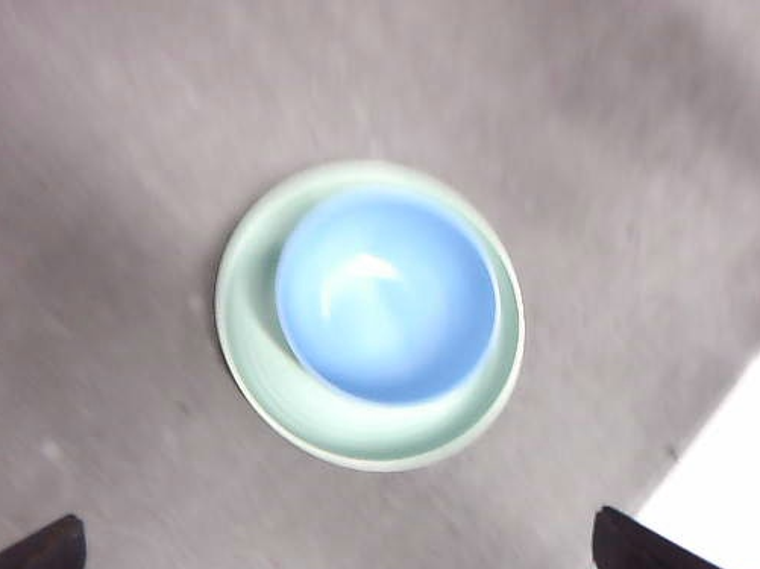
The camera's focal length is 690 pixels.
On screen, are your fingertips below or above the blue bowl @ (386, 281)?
below

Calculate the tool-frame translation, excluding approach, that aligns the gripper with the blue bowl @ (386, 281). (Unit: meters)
0.029 metres right, then 0.041 metres down

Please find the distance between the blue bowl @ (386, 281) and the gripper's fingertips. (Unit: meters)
about 0.362 metres

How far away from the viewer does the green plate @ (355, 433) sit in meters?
about 0.438 metres

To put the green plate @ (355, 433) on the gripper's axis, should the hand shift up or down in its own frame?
down

